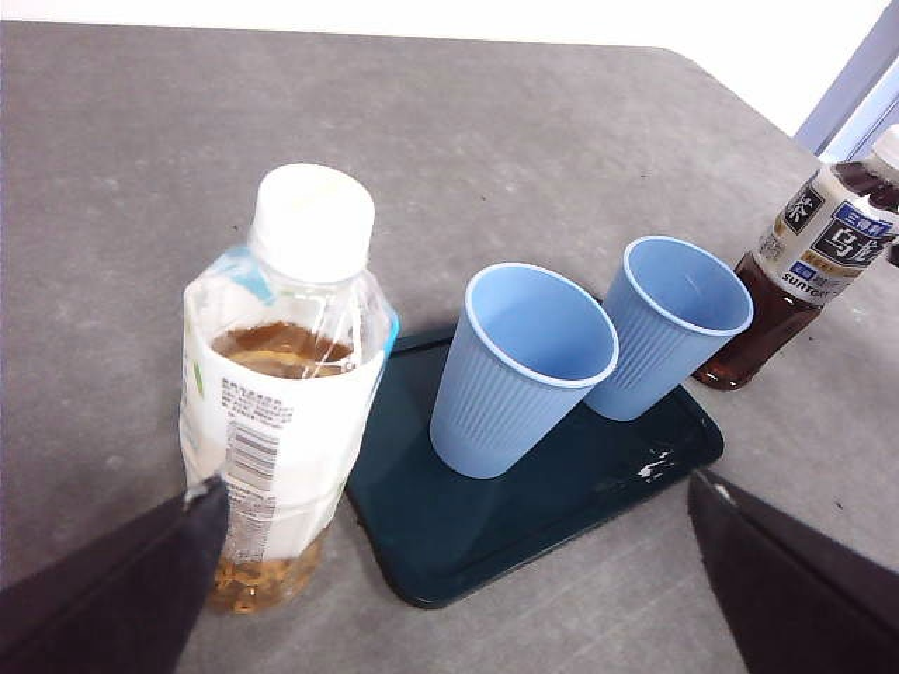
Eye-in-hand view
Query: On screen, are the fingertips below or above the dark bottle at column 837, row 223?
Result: Below
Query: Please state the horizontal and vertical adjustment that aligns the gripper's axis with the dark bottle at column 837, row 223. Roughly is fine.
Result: 22 centimeters right, 0 centimeters up
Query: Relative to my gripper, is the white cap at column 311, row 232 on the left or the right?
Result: Left
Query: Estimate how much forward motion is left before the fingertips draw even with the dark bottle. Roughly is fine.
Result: 27 centimeters
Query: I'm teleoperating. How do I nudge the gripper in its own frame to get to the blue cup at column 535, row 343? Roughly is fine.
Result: 4 centimeters right, 6 centimeters down, 24 centimeters forward
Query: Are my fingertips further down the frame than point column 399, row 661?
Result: No
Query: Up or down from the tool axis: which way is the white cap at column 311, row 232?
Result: Up
